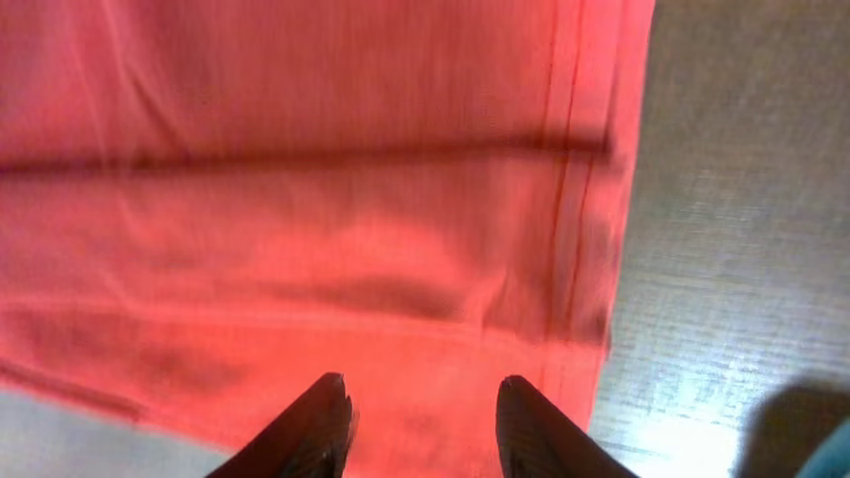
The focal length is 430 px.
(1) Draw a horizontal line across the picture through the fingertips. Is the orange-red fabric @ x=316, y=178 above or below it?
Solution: above
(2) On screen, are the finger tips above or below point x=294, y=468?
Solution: above
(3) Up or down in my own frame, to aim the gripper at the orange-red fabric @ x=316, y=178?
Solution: up
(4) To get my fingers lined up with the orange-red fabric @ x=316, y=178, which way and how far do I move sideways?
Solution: left by 34mm
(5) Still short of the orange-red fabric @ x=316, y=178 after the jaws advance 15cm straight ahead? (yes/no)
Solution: no
